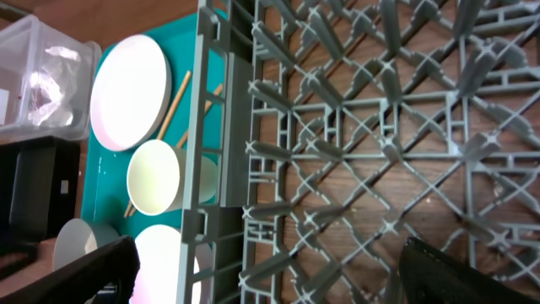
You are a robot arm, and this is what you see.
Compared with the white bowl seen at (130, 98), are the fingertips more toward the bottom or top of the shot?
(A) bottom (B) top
(A) bottom
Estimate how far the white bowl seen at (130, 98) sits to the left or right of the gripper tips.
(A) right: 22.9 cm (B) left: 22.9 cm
(B) left: 22.9 cm
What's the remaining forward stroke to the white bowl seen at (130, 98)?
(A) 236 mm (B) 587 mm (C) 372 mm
(C) 372 mm
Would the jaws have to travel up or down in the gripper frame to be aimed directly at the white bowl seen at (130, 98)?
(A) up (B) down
(B) down
